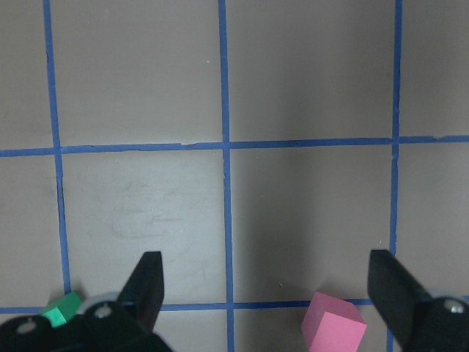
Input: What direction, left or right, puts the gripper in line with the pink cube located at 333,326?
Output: Right, as far as I can tell.
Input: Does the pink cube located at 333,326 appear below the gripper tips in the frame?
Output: Yes.
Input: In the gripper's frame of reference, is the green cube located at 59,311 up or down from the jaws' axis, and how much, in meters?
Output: It's 0.198 m down in the gripper's frame.
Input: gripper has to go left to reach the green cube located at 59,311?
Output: yes
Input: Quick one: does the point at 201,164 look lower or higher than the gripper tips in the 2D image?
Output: The point at 201,164 is higher in the 2D image.
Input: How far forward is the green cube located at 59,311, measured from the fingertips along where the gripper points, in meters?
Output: 0.251 m from the fingertips.
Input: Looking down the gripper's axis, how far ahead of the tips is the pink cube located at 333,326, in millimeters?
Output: Roughly 248 mm ahead of the tips.
